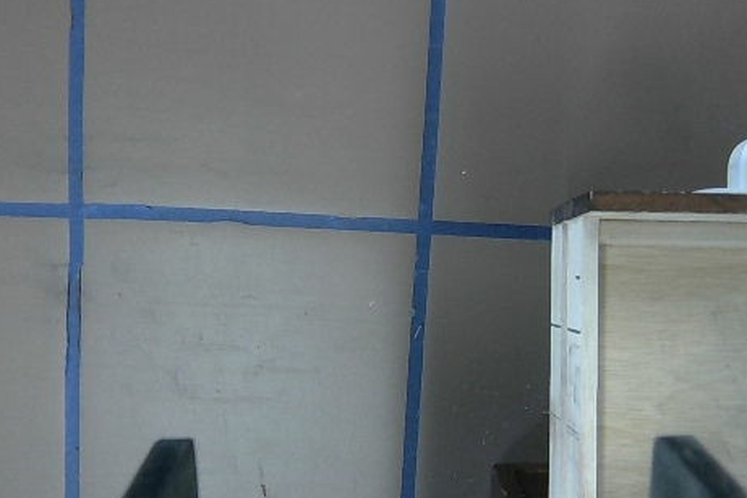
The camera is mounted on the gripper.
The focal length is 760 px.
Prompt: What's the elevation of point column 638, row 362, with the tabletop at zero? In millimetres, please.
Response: ~118 mm

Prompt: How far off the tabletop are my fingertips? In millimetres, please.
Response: ~359 mm

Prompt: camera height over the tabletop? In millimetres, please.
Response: ~514 mm

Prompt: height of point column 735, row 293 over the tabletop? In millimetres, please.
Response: ~115 mm

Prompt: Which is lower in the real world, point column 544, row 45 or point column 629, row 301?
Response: point column 544, row 45

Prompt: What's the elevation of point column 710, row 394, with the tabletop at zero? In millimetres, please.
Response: ~117 mm

